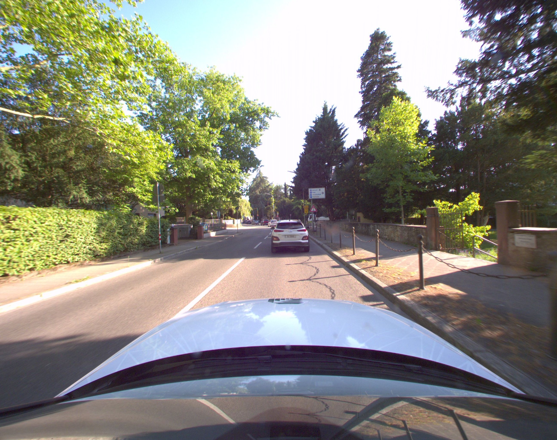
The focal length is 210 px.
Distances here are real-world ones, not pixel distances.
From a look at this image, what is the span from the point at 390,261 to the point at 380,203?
47.8 feet

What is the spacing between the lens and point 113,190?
40.4ft

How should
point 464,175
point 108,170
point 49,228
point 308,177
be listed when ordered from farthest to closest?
point 308,177
point 464,175
point 108,170
point 49,228

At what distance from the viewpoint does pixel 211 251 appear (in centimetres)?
1105

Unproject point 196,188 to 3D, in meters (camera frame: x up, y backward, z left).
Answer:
(3.07, -21.70, 8.99)

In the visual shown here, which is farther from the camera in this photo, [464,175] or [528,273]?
[464,175]

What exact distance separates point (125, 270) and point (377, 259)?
8.60 m

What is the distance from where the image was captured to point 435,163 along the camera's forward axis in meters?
17.7

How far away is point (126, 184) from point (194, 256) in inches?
234

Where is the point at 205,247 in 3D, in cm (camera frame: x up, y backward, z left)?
(-183, -1346, 496)

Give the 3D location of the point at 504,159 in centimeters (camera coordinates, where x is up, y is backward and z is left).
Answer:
(471, -1694, -1808)

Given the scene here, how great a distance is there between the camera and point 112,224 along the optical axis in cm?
900

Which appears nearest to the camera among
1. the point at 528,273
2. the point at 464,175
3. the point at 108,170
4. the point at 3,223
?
the point at 528,273

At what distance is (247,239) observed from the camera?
56.7 feet

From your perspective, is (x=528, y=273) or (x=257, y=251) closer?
(x=528, y=273)

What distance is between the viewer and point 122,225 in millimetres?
9564

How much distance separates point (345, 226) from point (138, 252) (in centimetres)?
1680

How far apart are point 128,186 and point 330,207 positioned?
24437 mm

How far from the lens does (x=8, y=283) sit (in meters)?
5.48

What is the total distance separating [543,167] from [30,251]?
549 inches

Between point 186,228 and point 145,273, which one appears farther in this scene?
point 186,228

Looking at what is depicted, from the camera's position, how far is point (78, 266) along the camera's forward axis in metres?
7.49

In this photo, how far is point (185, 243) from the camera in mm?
15999
